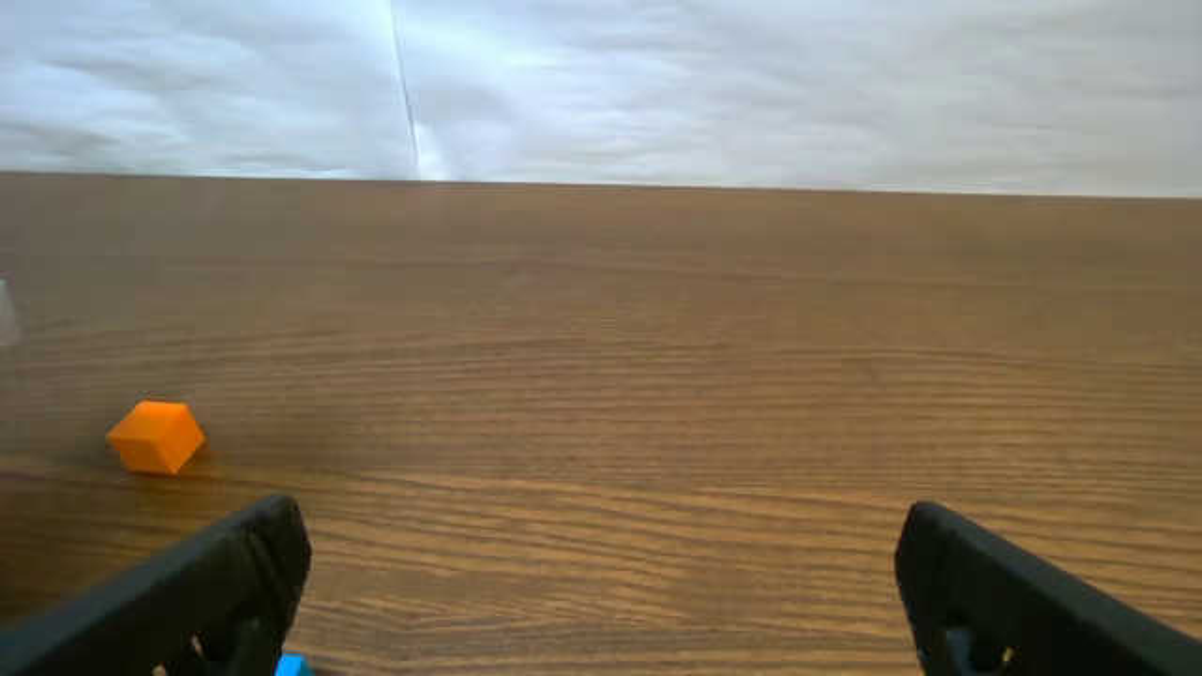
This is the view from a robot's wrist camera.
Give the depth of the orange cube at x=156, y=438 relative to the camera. 30.7 cm
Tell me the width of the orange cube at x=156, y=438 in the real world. 4.0 cm
